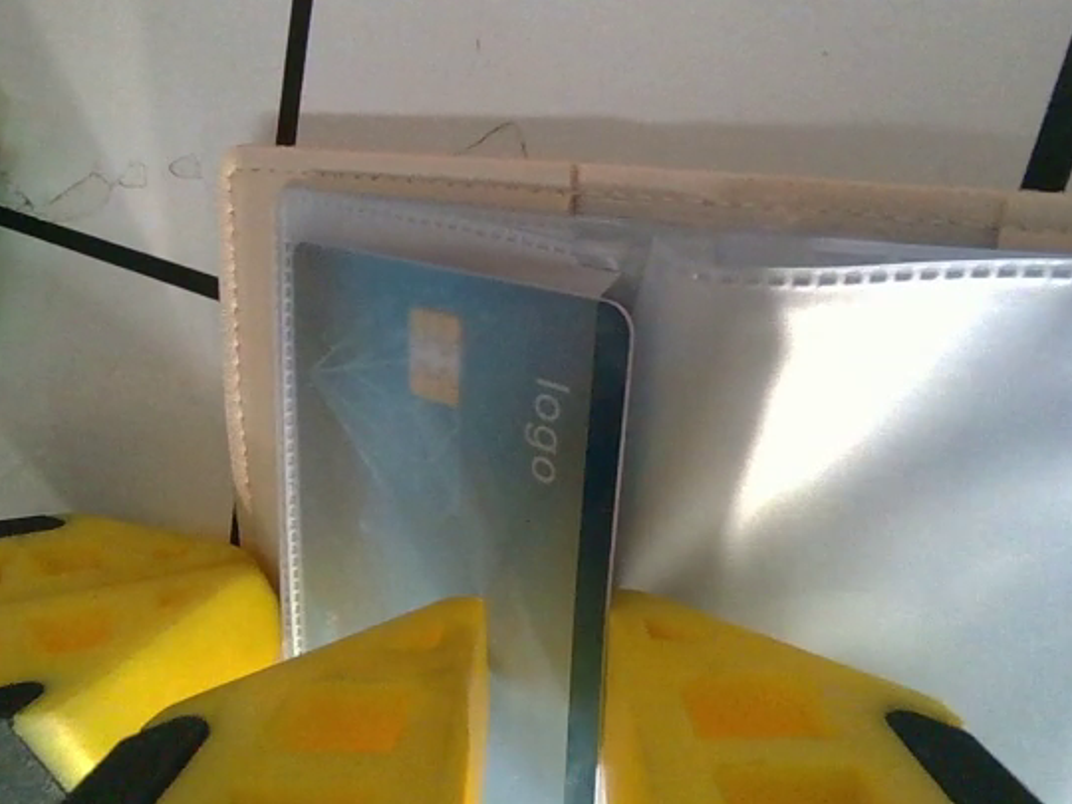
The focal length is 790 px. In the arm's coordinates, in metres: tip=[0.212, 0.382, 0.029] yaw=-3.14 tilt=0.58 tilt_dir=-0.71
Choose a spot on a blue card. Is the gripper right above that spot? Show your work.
Blue card: pixel (453, 459)
Where the gripper would land: (557, 619)
Gap right in the image: about -0.014 m
Gap up in the image: about 0.019 m
Image right, in the arm's axes = (cos(yaw), sin(yaw)) = (cos(-3.14), sin(-3.14)) = (-1.000, -0.002)
Image up, in the arm's axes = (-sin(yaw), cos(yaw)) = (0.002, -1.000)
Move = gap right * image right + gap up * image up = -0.014 * (-1.000, -0.002) + 0.019 * (0.002, -1.000) = (0.014, -0.019) m
New position = tip + move = (0.212, 0.382) + (0.014, -0.019) = (0.226, 0.363) m
Length of the move = sqrt(0.014^2 + (-0.019)^2) = 0.024 m
Lined up (within 0.02 m)? 0.024 >= 0.02, so no
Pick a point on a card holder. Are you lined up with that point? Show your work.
Card holder: pixel (257, 360)
Where the gripper would land: (557, 619)
Gap right in the image: about -0.053 m
Gap up in the image: about 0.030 m
Image right, in the arm's axes = (cos(yaw), sin(yaw)) = (cos(-3.14), sin(-3.14)) = (-1.000, -0.002)
Image up, in the arm's axes = (-sin(yaw), cos(yaw)) = (0.002, -1.000)
Move = gap right * image right + gap up * image up = -0.053 * (-1.000, -0.002) + 0.030 * (0.002, -1.000) = (0.053, -0.030) m
New position = tip + move = (0.212, 0.382) + (0.053, -0.030) = (0.265, 0.352) m
Length of the move = sqrt(0.053^2 + (-0.030)^2) = 0.061 m
Lined up (within 0.02 m)? 0.061 >= 0.02, so no
